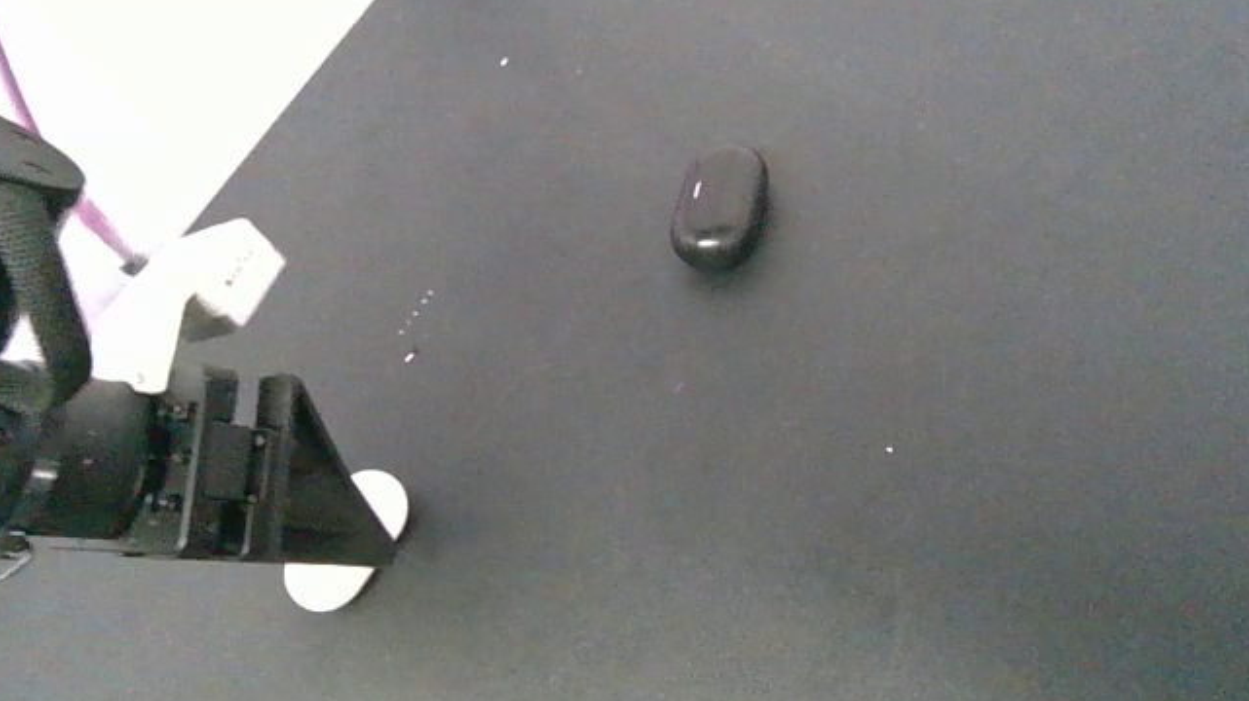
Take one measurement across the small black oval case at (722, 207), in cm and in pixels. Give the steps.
True span: about 3.9 cm
Opposite edges: (680, 194), (761, 220)
Span in the image = sqrt((761 - 680)^2 + (220 - 194)^2) = 85 px
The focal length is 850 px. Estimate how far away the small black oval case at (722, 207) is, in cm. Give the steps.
Depth = focal length * true span / span in the image = 850 * 3.9 / 85 = 39.0 cm
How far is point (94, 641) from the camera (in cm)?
43.0
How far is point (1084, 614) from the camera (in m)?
0.258
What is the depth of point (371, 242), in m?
0.508
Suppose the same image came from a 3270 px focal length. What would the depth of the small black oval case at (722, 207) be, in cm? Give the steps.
Depth = focal length * true span / span in the image = 3270 * 3.9 / 85 = 150.0 cm
